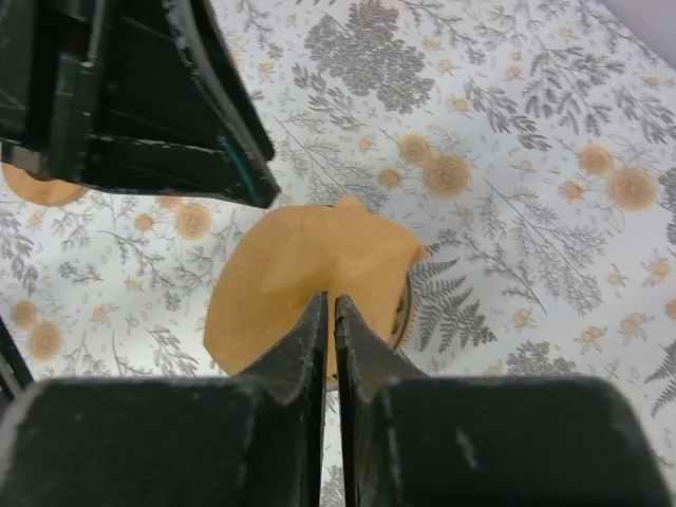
Between the point at (507, 207) and the point at (235, 302), what's closest to the camera?
=> The point at (235, 302).
Tell me how far into the scene the point at (520, 313) sits, measured from the camera. A rough figure will do.
=> 38 cm.
What's the depth of the point at (290, 33) in this frame? A rough figure will do.
=> 46 cm.
what is distance of the point at (525, 277) to the camera
A rough figure will do.
=> 39 cm.
What's the depth of the point at (653, 313) in this frame? A rough figure will do.
=> 37 cm.
Along the viewing direction, how far away is the point at (506, 348)? A rough figure will do.
=> 38 cm.
